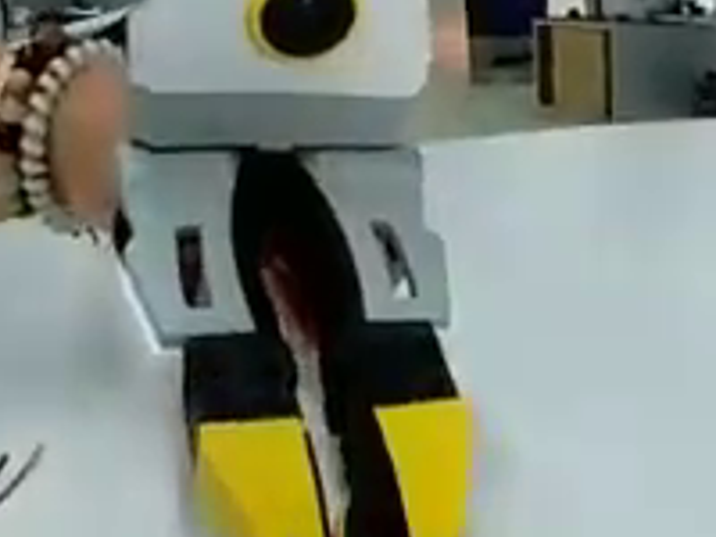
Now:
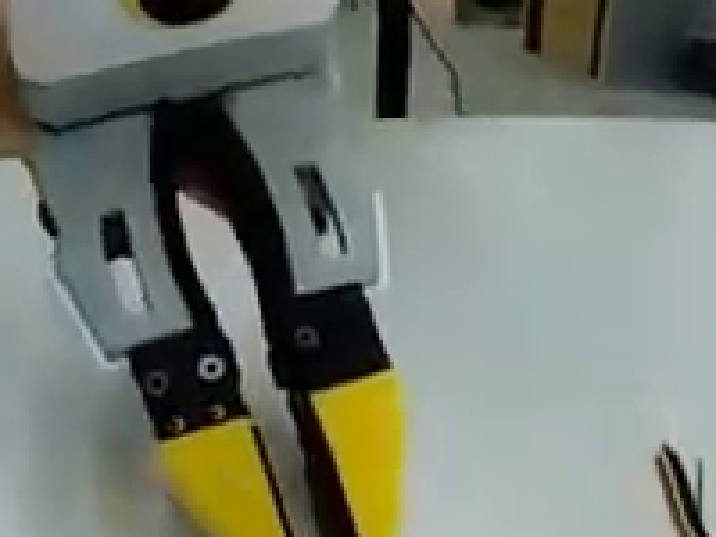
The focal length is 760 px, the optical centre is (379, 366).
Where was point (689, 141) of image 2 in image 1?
[604, 144]
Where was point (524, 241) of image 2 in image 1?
hidden
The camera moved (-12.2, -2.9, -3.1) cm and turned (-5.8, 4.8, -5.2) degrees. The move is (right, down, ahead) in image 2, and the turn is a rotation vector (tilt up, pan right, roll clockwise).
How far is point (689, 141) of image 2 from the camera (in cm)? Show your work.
In image 1: (604, 144)
Lens distortion: too large to triangulate
Estimated depth ≈ 63.0 cm
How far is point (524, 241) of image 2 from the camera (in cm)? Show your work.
In image 1: hidden, so can't triangulate
Estimated depth ≈ 40.2 cm
